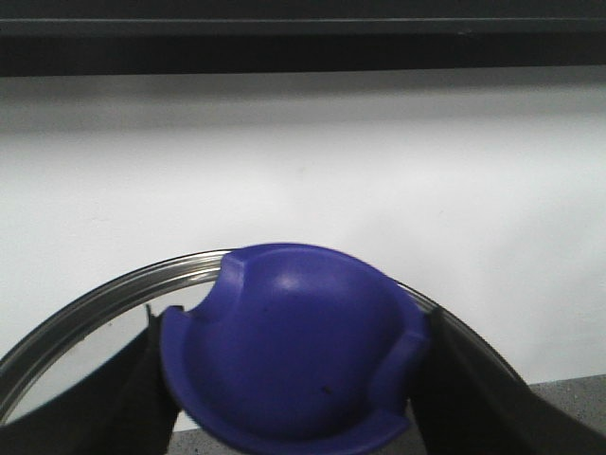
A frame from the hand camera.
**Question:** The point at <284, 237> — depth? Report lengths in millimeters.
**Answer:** Estimated at 320 mm.

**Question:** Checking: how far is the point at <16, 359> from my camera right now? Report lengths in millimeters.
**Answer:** 139 mm.

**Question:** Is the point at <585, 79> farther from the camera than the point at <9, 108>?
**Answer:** yep

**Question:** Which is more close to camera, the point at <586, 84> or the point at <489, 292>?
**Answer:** The closer one is the point at <586, 84>.

